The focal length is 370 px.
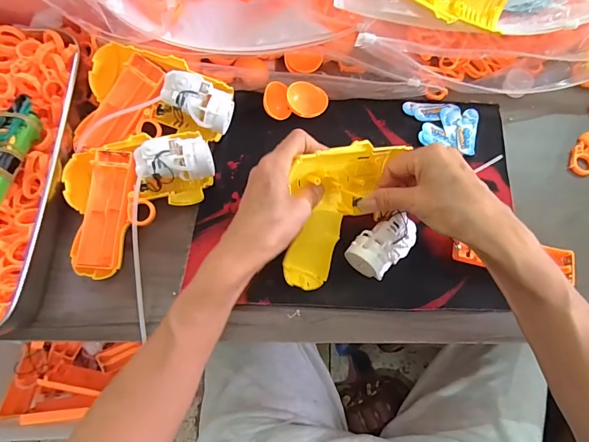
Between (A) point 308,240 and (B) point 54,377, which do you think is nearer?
(A) point 308,240

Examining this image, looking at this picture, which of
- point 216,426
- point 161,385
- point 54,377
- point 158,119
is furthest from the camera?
point 54,377

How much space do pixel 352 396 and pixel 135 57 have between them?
481 mm

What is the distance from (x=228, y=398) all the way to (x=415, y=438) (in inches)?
8.50

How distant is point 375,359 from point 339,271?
713mm

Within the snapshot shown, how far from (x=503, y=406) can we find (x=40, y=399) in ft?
2.03

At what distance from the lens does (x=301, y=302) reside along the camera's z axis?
339 millimetres

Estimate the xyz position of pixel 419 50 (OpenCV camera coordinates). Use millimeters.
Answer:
(139, -188, 397)

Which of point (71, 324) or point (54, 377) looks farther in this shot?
point (54, 377)

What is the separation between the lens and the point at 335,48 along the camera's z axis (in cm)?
40.2

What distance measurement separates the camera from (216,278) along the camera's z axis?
0.850 ft

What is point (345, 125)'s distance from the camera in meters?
0.40

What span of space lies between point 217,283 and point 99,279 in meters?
0.15

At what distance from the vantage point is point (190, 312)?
26.0 cm

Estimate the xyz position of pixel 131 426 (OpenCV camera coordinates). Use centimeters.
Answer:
(-10.5, 13.4, 24.7)

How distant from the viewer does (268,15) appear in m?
0.38

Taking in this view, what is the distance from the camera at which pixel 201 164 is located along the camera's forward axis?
34.9cm

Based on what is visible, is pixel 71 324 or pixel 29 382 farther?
pixel 29 382

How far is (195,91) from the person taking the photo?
369mm

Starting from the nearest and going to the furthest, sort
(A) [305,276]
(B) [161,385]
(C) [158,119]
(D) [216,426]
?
(B) [161,385] < (A) [305,276] < (C) [158,119] < (D) [216,426]

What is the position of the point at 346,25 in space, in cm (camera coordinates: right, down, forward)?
(5.4, -20.0, 37.3)

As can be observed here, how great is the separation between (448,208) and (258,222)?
0.463 feet

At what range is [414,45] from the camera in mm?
392
